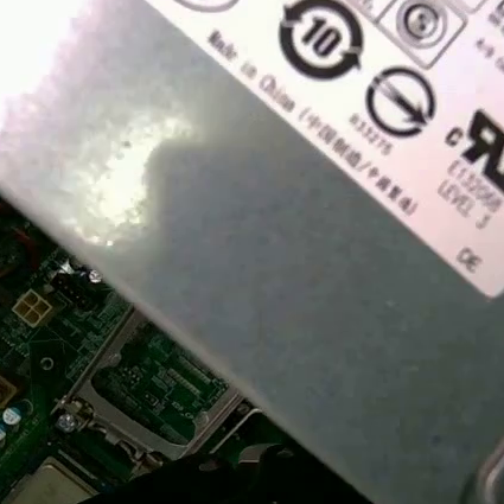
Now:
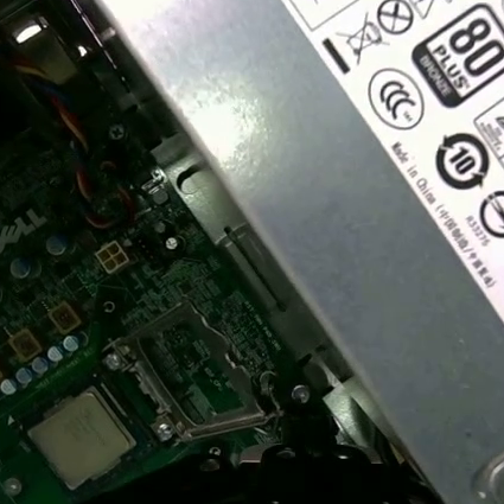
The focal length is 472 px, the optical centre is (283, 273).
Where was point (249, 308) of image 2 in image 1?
hidden
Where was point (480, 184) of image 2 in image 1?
[357, 65]
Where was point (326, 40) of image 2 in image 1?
out of view
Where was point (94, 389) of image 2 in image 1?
[52, 459]
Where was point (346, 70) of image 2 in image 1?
out of view
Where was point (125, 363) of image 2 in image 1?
[80, 421]
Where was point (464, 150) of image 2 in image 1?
[319, 20]
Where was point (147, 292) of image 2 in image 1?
[87, 336]
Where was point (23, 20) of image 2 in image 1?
out of view
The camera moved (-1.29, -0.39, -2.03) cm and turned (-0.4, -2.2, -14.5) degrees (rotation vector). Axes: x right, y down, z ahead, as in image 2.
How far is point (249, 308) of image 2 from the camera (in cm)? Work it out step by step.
Match in image 1: hidden, so can't triangulate
Depth ~ 19.9 cm
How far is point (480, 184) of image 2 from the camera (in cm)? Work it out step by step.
Match in image 1: (357, 65)
Lens distortion: small
With the camera's turn undone = (357, 65) rotated by (0.4, 2.2, 14.5) degrees = (427, 87)
Disparity in y = 87 - 184 = -97 px
Pixels from centre = 87 - 273 = -186 px
Depth = (focal length * move down - pixels from centre * move ahead) / disparity = (472 * (-0.39) - (-186) * (-2.03)) / (-97) = (-184.08 - 377.58) / (-97) = -561.66 / (-97) = 5.8 cm
